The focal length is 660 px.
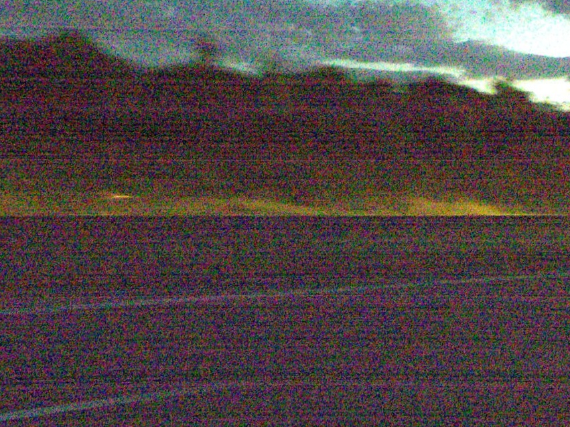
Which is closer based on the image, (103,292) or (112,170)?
(103,292)

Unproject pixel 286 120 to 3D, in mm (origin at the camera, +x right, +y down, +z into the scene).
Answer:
(121, -5277, 38596)

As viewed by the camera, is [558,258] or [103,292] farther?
[558,258]

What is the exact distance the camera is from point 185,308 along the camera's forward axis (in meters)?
8.06

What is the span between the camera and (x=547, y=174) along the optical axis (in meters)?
47.2

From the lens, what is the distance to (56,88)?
33981 millimetres

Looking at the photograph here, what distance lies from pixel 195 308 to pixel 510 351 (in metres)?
3.75

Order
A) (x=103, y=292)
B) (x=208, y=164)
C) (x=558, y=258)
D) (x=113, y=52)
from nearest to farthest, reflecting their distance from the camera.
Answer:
(x=103, y=292) < (x=558, y=258) < (x=208, y=164) < (x=113, y=52)

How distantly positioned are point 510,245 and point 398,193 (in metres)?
24.0

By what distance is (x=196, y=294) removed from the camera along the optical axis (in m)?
9.09

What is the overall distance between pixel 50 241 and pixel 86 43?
31561mm

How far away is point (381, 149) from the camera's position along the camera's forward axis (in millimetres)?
41554

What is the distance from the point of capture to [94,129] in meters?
34.7

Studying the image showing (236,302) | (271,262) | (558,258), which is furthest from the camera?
(558,258)

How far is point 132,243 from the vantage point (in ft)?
32.7

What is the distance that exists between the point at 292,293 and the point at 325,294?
0.47 m

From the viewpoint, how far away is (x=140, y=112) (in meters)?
35.3

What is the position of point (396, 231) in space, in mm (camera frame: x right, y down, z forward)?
(2083, 324, 12203)

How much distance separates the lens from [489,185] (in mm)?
41895

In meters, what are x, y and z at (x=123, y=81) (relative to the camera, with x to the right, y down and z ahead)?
(-8.52, -6.72, 35.45)

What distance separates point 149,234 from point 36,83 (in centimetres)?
2664

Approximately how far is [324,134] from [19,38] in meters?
17.2

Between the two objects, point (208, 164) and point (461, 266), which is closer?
point (461, 266)
